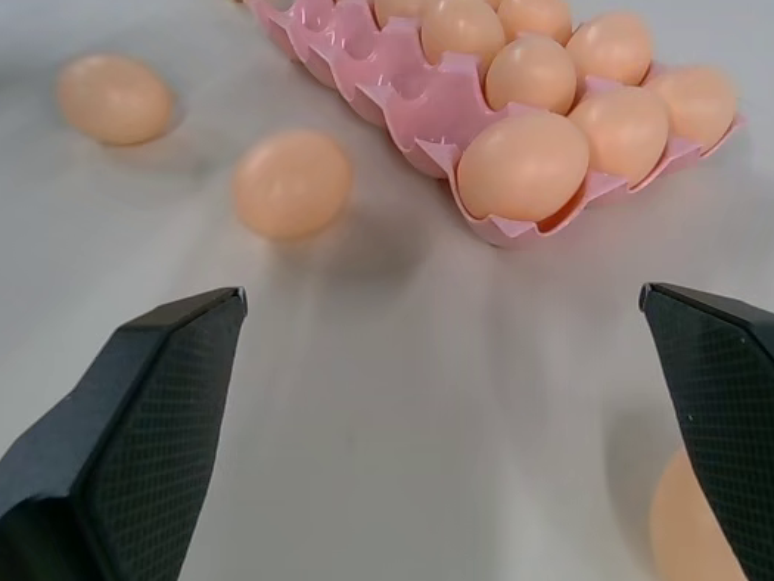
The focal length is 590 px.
width of the egg @ [522, 167]?
Answer: about 4.6cm
